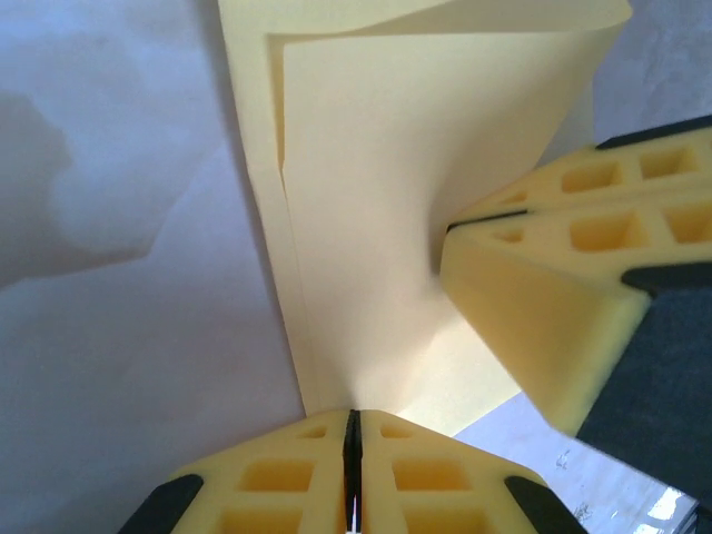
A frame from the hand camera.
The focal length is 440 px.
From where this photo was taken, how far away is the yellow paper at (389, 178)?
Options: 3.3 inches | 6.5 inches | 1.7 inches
3.3 inches
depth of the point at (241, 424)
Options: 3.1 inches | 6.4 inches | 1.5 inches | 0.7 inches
3.1 inches
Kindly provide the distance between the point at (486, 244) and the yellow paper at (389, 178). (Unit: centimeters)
2.2 centimeters
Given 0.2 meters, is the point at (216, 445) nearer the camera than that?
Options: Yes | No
Yes
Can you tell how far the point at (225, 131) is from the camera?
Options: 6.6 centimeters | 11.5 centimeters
6.6 centimeters
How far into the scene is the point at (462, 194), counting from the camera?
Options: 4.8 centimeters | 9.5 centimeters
9.5 centimeters
